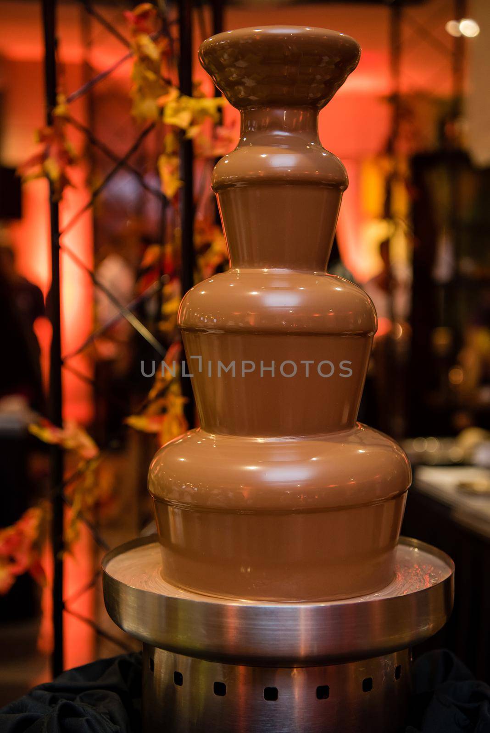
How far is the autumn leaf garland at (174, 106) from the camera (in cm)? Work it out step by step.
Endpoints: (142, 4), (171, 200)
True size ≈ 34.1 cm
Size in pixels = √((171 − 142)² + (200 − 4)²) = 198 px
Focal length ≈ 830 px
Depth = focal length × true size / size in pixels = 830 × 34.1 / 198 = 142.9 cm
